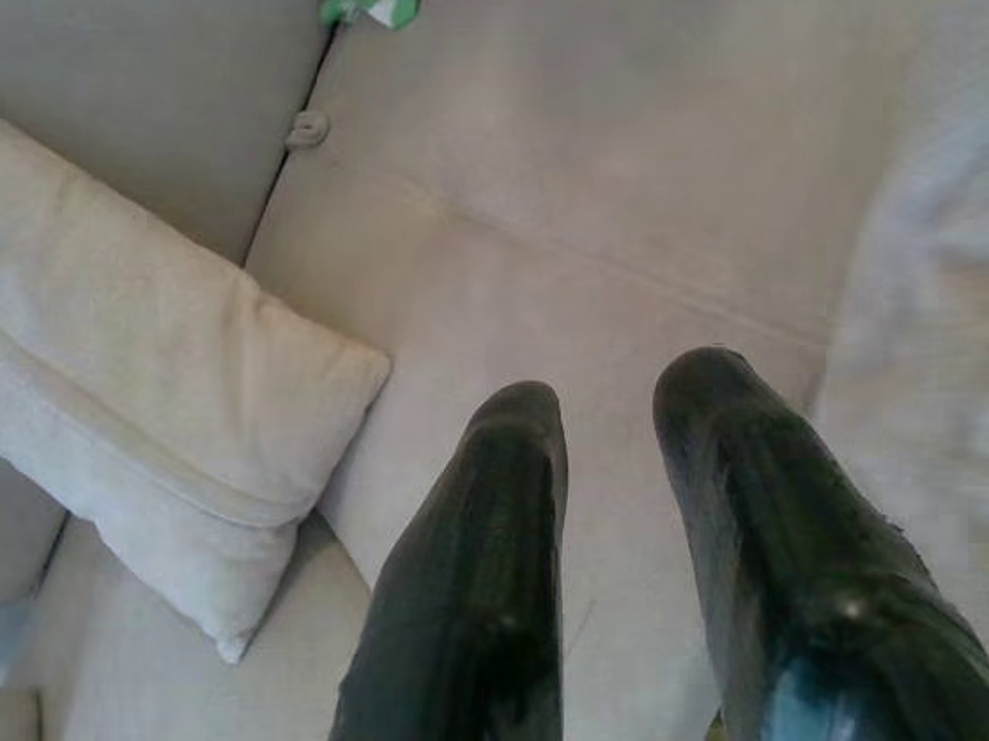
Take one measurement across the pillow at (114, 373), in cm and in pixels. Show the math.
True size ≈ 22.8 cm
Edge pixels: (44, 488), (193, 245)
Apparent size = sqrt((193 - 44)^2 + (488 - 245)^2) = 285 px
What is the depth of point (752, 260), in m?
0.333
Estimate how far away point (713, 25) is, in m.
0.378
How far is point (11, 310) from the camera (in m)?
0.535
